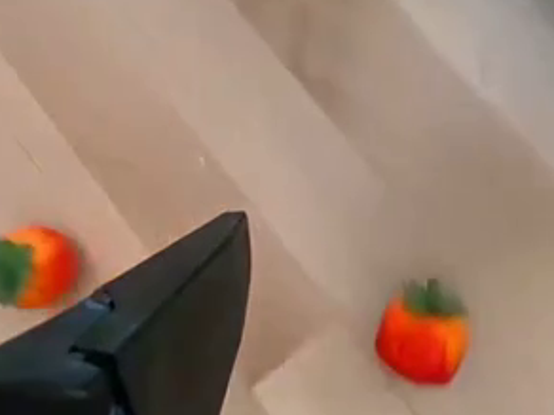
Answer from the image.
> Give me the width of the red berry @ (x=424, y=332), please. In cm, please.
approximately 3.0 cm
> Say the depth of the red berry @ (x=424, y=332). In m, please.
approximately 0.196 m
